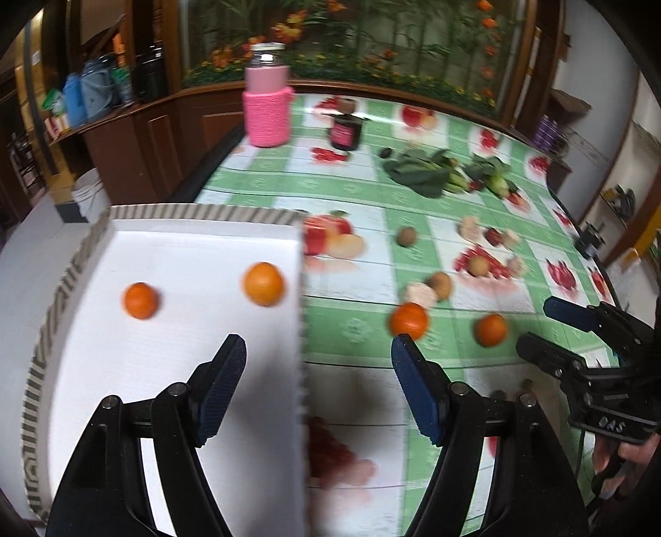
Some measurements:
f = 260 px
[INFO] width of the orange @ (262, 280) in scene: 3 cm
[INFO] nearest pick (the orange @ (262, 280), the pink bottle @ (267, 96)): the orange
